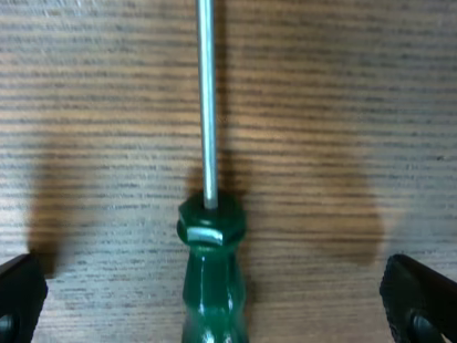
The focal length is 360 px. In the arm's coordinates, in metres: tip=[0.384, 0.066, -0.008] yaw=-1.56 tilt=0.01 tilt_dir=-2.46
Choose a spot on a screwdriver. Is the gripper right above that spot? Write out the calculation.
Screwdriver: at (211, 215)
Going straight down, the gripper lands at: (212, 272)
Gap right in the image ≈ -0.001 m
Gap up in the image ≈ 0.024 m
Image right, in the arm's axes = (cos(yaw), sin(yaw)) = (cos(-1.56), sin(-1.56)) = (0.011, -1.000)
Image up, in the arm's axes = (-sin(yaw), cos(yaw)) = (1.000, 0.011)
Move = gap right * image right + gap up * image up = -0.001 * (0.011, -1.000) + 0.024 * (1.000, 0.011) = (0.024, 0.001) m
New position = tip + move = (0.384, 0.066) + (0.024, 0.001) = (0.408, 0.067) m
Distance to move = sqrt(0.024^2 + 0.001^2) = 0.024 m
Lined up (within 0.02 m)? 0.024 >= 0.02, so no
